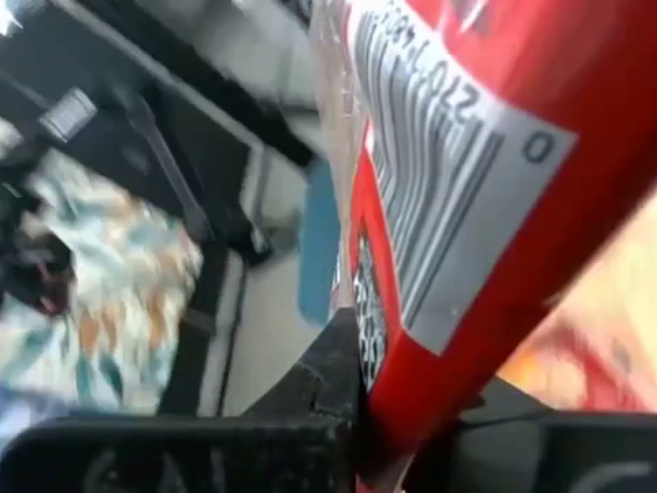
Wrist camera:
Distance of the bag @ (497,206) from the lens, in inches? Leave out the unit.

1.8

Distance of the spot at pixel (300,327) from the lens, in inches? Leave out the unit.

83.7

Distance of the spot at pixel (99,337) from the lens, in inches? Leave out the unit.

80.8

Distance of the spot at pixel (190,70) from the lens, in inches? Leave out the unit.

20.9

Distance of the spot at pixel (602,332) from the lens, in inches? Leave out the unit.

14.9

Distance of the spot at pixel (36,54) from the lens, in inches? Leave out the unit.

91.4

